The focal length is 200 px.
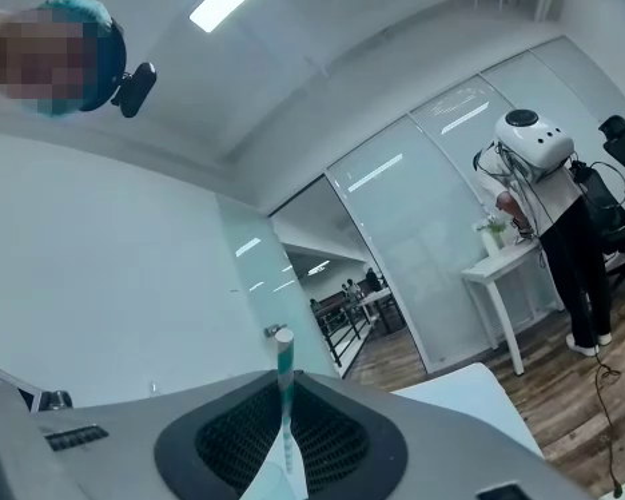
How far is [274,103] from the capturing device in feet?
7.399

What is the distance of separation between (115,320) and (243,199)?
2.241 meters

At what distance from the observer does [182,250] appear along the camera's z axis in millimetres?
1230

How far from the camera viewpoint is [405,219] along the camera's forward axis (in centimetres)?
184.3

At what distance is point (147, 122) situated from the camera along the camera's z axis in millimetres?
1622

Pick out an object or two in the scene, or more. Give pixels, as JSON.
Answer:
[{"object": "striped straw", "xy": [281, 385]}]

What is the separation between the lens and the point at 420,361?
1971mm

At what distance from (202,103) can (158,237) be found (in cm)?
174.7

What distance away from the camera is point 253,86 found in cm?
193.6

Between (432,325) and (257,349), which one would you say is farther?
(432,325)

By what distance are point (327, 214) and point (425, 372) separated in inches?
96.47

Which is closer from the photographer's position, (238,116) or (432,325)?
(432,325)

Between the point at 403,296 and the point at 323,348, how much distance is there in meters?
0.993

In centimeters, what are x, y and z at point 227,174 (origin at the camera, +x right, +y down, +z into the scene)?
(-119.9, -111.2, 268.2)

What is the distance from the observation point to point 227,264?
154.0 centimetres

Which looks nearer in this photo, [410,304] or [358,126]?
[410,304]

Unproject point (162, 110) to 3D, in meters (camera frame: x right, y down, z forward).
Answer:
(-1.576, -1.576, 1.623)

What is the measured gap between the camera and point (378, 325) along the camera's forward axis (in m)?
4.588
